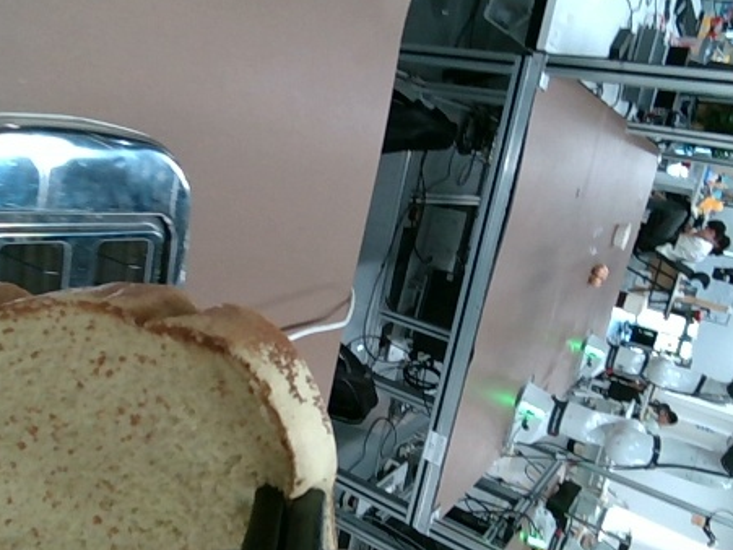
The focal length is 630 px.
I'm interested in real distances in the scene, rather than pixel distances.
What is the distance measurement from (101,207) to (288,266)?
1.535 feet

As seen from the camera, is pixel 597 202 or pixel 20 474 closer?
pixel 20 474

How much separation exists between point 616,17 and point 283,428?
192.8 centimetres

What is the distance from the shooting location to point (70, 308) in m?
0.156

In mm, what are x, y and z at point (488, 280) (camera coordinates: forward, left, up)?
(1517, -288, -14)

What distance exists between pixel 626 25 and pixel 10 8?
1.874 m

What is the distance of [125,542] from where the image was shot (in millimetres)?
166

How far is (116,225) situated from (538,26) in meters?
1.277

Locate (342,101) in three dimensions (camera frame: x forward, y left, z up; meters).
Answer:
(0.775, 0.031, 0.211)

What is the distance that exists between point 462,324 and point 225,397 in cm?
143.6

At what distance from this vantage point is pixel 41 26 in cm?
43.2

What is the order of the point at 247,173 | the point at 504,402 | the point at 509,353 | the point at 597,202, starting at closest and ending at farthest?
the point at 247,173 → the point at 509,353 → the point at 504,402 → the point at 597,202

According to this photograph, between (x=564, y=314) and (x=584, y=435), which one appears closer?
(x=584, y=435)

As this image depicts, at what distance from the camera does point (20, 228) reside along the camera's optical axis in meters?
0.270

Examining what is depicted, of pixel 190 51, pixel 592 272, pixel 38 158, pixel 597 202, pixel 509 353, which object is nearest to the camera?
pixel 38 158

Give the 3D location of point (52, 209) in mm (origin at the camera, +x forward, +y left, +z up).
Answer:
(280, 144, 30)

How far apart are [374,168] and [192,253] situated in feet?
1.124

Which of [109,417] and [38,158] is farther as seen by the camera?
[38,158]

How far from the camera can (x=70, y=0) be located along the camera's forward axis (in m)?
0.446

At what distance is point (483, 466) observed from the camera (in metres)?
2.024

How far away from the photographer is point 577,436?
2.071m

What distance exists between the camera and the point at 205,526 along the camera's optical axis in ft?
0.512

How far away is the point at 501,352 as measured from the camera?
178.6cm
